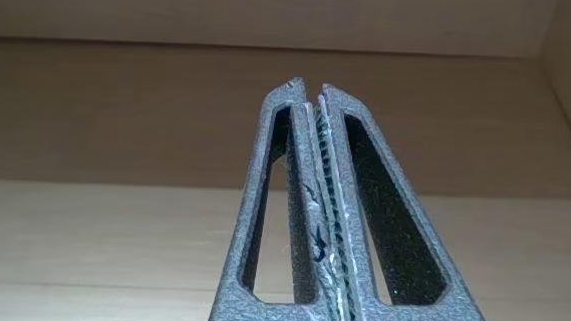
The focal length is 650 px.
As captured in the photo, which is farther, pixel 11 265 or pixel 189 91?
pixel 189 91

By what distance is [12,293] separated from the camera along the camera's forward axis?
887mm

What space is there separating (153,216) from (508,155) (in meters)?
0.60

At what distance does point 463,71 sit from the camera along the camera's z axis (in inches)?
50.53

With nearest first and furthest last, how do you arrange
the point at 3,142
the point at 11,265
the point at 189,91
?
the point at 11,265 < the point at 3,142 < the point at 189,91

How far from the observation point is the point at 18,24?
126.0cm

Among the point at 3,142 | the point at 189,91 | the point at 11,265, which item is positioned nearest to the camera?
the point at 11,265

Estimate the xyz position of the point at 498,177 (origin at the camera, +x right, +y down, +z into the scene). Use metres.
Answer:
(0.349, 0.026, 1.084)

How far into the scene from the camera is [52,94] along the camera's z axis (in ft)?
3.85

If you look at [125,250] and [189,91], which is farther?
[189,91]

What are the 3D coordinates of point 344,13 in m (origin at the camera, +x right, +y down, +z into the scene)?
(0.114, -0.284, 1.248)

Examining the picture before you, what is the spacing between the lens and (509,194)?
1.06m

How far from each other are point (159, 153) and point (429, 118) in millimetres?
483

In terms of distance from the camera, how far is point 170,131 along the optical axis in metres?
1.12

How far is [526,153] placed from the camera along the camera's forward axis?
1127mm

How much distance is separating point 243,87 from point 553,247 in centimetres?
59.1

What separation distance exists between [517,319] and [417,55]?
59.4 centimetres

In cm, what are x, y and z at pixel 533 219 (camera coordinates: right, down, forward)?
(38.3, 9.0, 102.4)

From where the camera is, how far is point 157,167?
3.486 ft

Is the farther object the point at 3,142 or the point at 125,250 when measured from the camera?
the point at 3,142

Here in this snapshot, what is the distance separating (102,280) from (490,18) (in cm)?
85.8

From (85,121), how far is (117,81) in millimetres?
118

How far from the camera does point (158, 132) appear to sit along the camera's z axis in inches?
44.08
